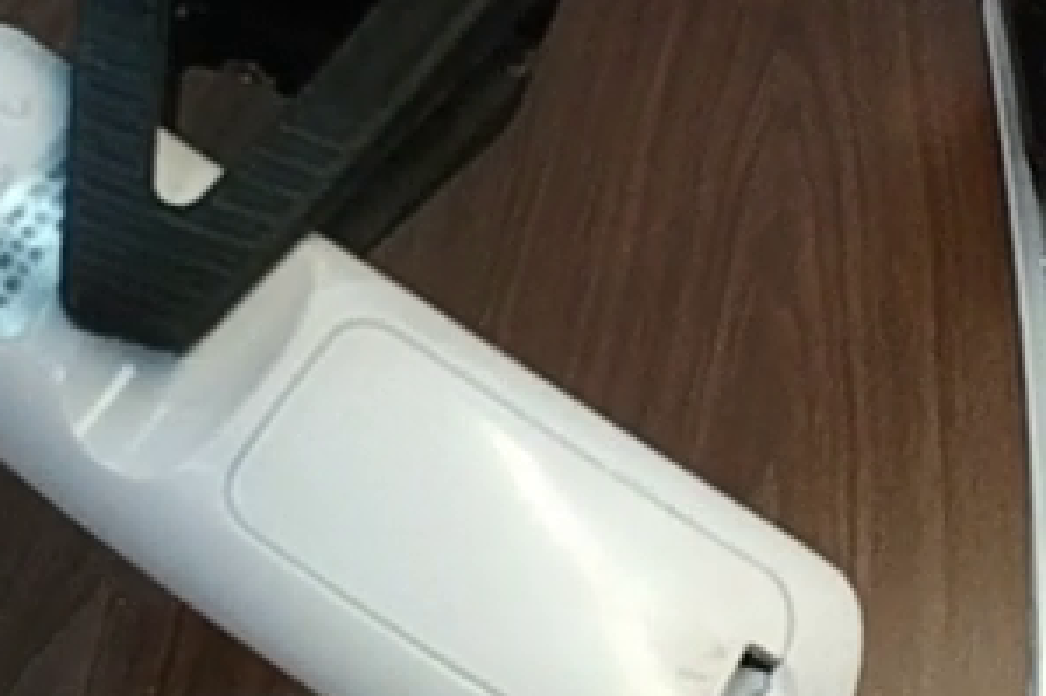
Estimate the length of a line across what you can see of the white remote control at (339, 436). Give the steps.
True size ≈ 4.2 cm
Opposite edges: (218, 623), (425, 306)
Size in the image = √((425 − 218)² + (623 − 306)²) = 379 px
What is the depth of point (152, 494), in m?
0.118
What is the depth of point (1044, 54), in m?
0.447
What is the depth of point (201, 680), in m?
0.307
